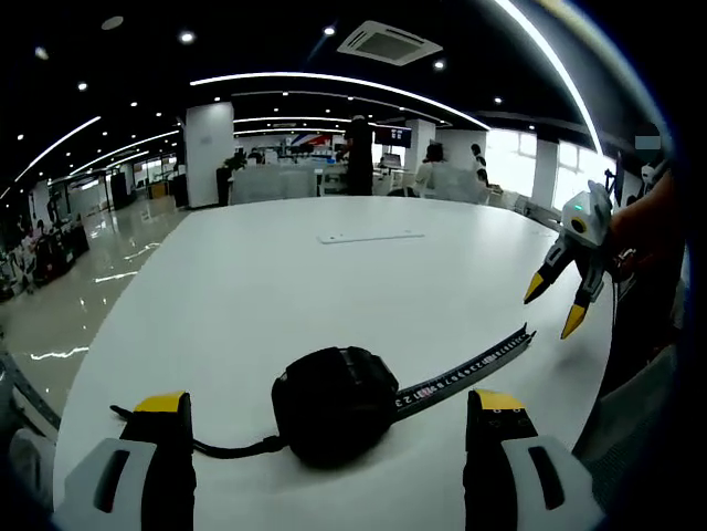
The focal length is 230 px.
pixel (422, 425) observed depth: 17.7 centimeters
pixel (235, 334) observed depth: 26.5 centimeters
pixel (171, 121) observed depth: 352.0 centimeters
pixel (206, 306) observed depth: 30.3 centimeters
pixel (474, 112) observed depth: 386.2 centimeters
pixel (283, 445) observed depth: 15.6 centimeters
